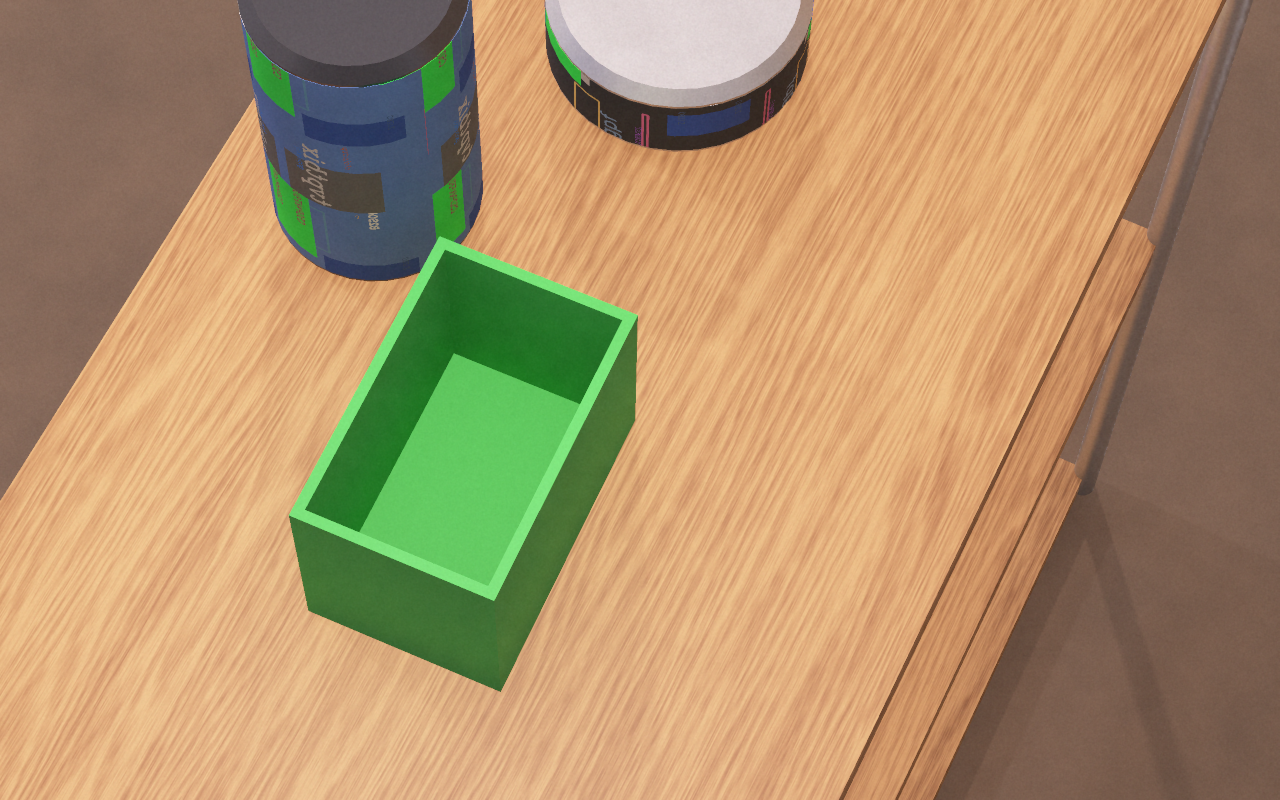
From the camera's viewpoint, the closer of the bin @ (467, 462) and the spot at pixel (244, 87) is the bin @ (467, 462).
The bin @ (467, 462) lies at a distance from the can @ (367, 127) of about 11.4 centimeters.
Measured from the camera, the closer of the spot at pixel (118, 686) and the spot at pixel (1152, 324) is the spot at pixel (118, 686).
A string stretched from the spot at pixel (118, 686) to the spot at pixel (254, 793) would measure 5.3 centimeters.
